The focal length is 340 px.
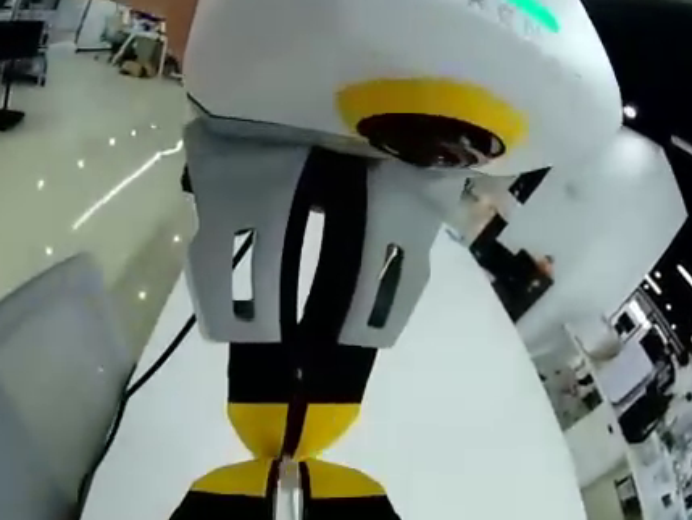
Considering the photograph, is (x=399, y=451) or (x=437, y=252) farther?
(x=437, y=252)

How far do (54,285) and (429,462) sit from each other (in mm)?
589

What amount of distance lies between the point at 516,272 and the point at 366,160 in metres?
2.805

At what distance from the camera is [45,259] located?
1335 millimetres

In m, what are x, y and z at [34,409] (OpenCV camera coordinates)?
(-0.275, 0.130, 0.186)

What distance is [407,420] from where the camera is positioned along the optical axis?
0.541 metres

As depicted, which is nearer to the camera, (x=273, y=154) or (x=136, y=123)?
(x=273, y=154)

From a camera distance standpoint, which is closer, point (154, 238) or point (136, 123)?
point (154, 238)

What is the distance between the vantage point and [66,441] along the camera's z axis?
21.4 centimetres

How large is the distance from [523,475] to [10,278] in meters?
2.231

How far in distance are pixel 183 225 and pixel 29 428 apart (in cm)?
232.2

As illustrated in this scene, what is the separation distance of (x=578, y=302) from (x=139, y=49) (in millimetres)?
6105

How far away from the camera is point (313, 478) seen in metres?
0.089

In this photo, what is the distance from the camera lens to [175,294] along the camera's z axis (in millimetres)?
464

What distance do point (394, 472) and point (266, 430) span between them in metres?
0.421

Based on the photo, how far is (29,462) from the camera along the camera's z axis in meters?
0.158

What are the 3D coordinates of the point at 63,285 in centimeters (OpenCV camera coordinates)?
(-26.3, 1.7, 23.9)

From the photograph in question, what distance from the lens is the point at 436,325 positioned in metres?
0.873

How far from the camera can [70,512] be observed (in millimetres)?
176

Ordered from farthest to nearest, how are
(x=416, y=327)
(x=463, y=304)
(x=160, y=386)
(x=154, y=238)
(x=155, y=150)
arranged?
1. (x=155, y=150)
2. (x=154, y=238)
3. (x=463, y=304)
4. (x=416, y=327)
5. (x=160, y=386)

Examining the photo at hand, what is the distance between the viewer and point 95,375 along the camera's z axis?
0.918 ft

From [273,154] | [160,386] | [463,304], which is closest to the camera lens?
[273,154]

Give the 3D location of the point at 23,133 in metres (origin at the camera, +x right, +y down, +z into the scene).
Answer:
(-2.811, -1.295, 1.880)
